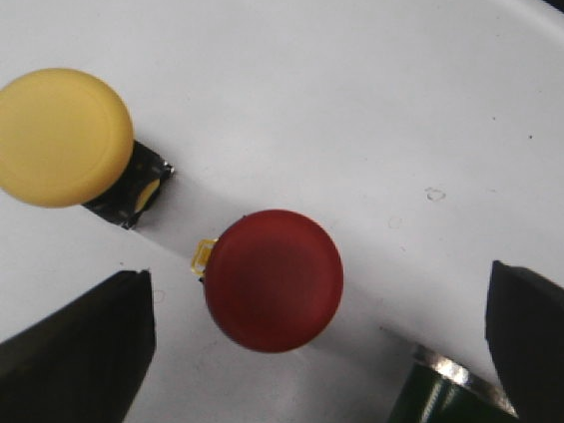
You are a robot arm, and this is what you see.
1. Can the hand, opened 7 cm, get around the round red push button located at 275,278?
yes
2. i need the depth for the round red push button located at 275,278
Somewhere near 13.4 cm.
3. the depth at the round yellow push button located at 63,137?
Looks like 13.2 cm.
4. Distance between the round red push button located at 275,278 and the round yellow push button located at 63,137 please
My estimate is 6.8 cm.
